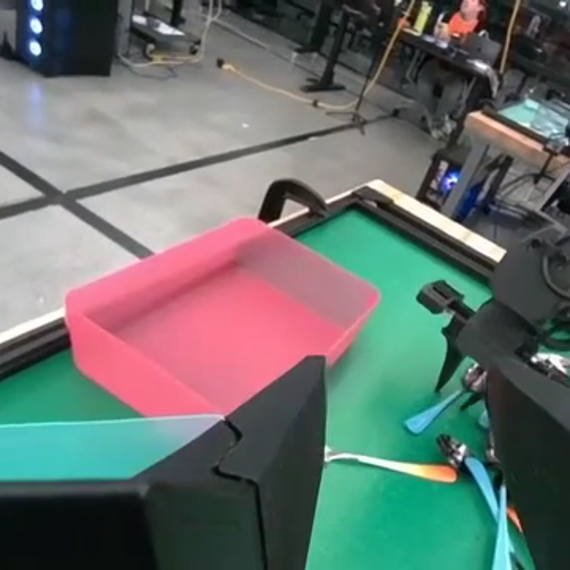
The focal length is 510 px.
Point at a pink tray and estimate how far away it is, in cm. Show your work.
Location: (201, 322)
Opposite edges: (90, 378), (340, 269)
Size in the image = √((340 - 90)² + (378 - 269)²) = 273 px
Physical size ≈ 26.8 cm
Depth = focal length × physical size / size in the image = 510 × 26.8 / 273 = 50.1 cm
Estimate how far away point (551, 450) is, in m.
0.076
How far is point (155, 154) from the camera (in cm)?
245.0
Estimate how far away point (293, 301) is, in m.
0.590
